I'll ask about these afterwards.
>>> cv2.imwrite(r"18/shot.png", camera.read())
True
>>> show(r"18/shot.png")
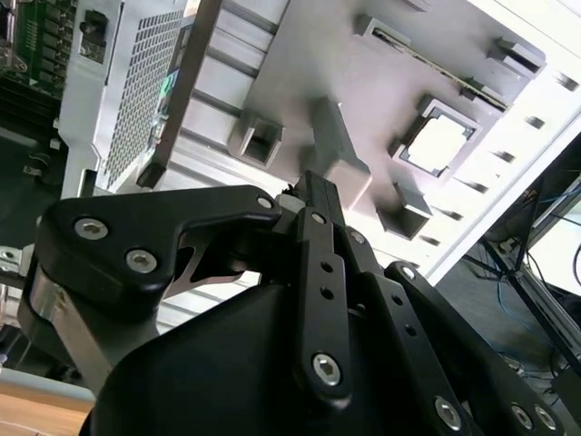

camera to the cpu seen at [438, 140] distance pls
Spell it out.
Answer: Three hundred twenty-nine millimetres
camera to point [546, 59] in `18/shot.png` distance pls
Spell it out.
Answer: Three hundred eleven millimetres
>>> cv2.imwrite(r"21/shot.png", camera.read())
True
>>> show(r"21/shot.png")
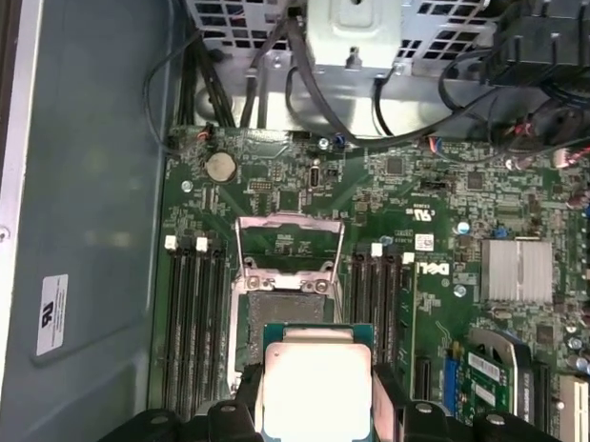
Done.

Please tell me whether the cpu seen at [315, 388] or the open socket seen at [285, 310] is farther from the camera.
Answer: The open socket
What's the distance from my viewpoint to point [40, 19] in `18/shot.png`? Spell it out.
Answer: Two hundred seventy-seven millimetres
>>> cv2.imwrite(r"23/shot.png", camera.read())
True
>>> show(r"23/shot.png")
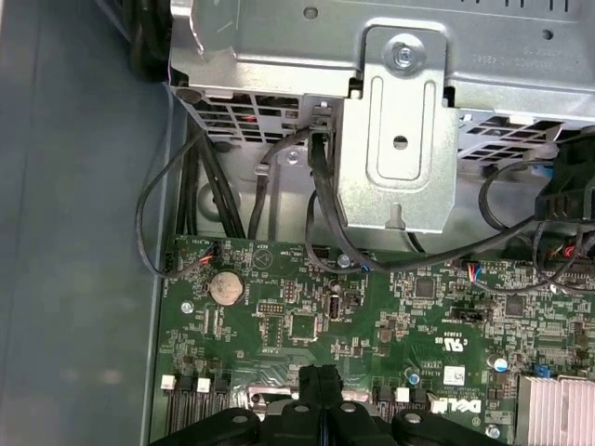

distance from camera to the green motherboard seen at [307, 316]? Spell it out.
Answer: Two hundred twenty-eight millimetres
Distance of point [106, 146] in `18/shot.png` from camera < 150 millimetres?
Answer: No
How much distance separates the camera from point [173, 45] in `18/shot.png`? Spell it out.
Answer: Two hundred fifty-two millimetres
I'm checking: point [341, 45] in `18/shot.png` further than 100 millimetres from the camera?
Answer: Yes
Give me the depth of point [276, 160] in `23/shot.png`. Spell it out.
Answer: Two hundred forty-five millimetres
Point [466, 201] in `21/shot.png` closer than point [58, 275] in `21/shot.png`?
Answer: No
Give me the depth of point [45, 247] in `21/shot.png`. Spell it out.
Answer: One hundred forty-four millimetres
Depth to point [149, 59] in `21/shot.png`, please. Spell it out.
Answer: Two hundred thirty-five millimetres
